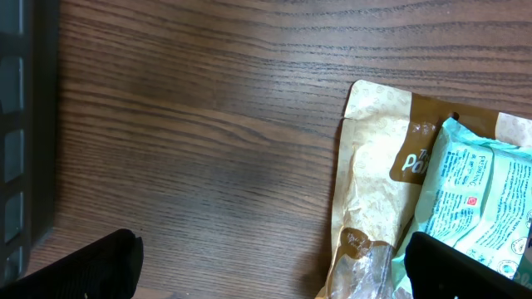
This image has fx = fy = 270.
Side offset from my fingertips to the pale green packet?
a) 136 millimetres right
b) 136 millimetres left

a

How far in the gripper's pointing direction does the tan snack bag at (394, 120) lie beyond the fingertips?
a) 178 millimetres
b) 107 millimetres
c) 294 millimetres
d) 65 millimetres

b

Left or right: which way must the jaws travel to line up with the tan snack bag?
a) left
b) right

b

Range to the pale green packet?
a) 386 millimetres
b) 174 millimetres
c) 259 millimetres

b

